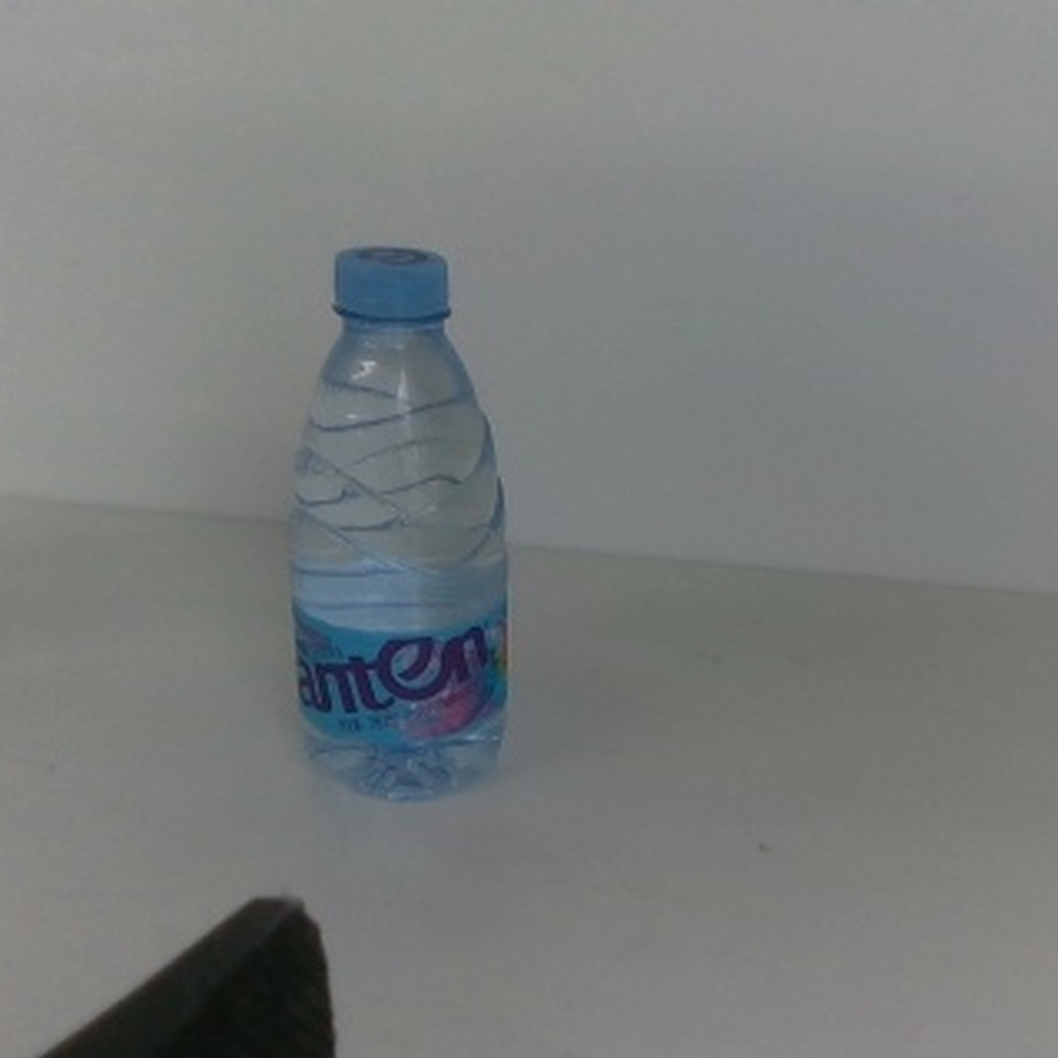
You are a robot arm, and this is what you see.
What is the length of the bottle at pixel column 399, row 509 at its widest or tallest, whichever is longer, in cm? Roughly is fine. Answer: 17
